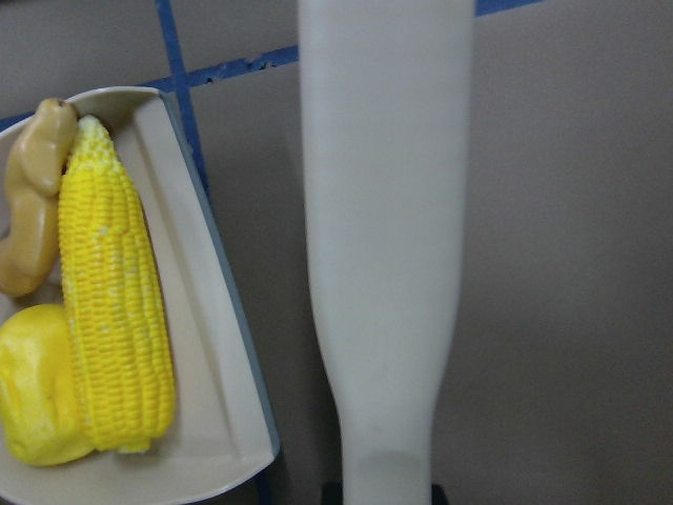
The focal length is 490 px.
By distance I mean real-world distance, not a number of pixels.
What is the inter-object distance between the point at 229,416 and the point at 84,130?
0.19m

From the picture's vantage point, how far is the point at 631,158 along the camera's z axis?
29.3 cm

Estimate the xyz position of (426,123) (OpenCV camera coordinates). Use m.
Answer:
(0.020, -0.028, 0.107)

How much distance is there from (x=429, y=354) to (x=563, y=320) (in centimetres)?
23.0

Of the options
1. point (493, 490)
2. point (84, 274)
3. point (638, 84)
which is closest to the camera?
point (84, 274)

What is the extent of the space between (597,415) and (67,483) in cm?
33.2

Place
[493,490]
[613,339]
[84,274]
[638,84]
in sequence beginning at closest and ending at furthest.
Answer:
[84,274] < [638,84] < [613,339] < [493,490]

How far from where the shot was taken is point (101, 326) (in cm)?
26.3

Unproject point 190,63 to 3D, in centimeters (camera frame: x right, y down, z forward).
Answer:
(-9.8, -12.5, 32.4)

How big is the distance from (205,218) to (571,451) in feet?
0.93

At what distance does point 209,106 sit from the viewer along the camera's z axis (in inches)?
12.81

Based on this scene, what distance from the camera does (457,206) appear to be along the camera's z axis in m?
0.11

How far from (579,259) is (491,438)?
0.13m

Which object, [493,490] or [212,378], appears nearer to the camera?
[212,378]

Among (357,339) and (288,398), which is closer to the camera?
(357,339)

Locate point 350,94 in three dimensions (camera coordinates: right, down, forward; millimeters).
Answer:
(3, -34, 107)

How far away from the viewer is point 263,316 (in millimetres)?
337

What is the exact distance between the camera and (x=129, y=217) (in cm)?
27.2

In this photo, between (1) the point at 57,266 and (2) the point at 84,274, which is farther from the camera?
(1) the point at 57,266

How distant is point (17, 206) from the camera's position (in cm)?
26.9

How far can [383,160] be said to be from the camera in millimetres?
109

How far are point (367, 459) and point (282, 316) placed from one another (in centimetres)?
21.6

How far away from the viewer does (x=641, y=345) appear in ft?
1.01
